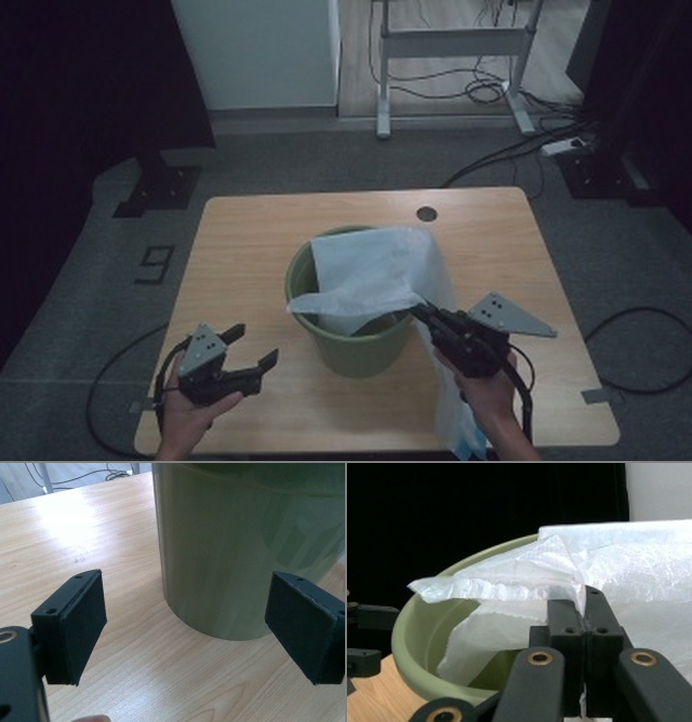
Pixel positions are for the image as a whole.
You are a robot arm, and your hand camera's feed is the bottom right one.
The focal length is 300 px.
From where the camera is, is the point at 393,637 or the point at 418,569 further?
the point at 418,569

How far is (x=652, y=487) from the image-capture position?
5.706ft

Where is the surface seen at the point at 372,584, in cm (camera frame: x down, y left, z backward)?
(-2.9, 54.5, -117.7)

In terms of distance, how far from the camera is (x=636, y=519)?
190.0 cm

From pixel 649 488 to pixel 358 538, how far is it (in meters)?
1.553

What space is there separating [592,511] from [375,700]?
145.3 centimetres

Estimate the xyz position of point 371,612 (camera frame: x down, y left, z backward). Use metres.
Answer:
(0.021, 0.151, -0.323)

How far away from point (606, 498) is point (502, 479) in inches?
22.05

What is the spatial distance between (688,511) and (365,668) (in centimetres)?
185.8

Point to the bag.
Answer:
(670, 577)

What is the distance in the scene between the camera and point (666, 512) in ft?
5.746

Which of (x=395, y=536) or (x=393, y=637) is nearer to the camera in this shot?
(x=393, y=637)

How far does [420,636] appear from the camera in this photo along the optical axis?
0.222 m

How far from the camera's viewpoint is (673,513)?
1.727 meters

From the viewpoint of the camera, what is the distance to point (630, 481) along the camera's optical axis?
5.962ft

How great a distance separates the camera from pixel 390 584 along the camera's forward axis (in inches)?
48.03

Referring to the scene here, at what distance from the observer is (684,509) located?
1671 millimetres

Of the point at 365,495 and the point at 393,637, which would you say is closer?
the point at 393,637
